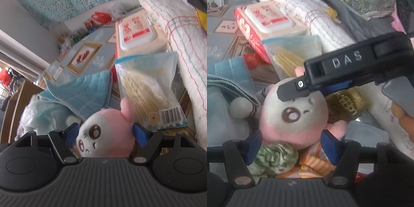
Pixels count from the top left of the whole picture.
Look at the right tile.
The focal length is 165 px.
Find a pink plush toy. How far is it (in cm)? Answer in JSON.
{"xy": [293, 118], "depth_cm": 17.3}
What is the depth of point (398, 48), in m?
0.087
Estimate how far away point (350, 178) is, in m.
0.061
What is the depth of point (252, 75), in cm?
27.4
